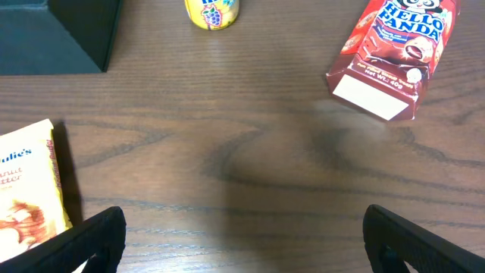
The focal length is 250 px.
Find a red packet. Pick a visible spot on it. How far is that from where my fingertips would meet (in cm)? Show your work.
Where the fingertips would meet: at (239, 225), depth ≈ 9.5 cm
Red packet: at (380, 74), depth ≈ 19.3 cm
Forward = object depth − fingertip depth = 19.3 − 9.5 = 9.8 cm
Right of the fingertips ≈ 11.1 cm
Down from the fingertips ≈ -8.3 cm
Straight-line distance = √(forward² + right² + down²) = √(9.8² + 11.1² + (-8.3)²) = 17.0 cm
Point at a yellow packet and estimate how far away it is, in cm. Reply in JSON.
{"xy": [34, 220], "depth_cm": 17.2}
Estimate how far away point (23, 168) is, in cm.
18.3
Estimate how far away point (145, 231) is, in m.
0.189
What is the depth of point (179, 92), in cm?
23.5
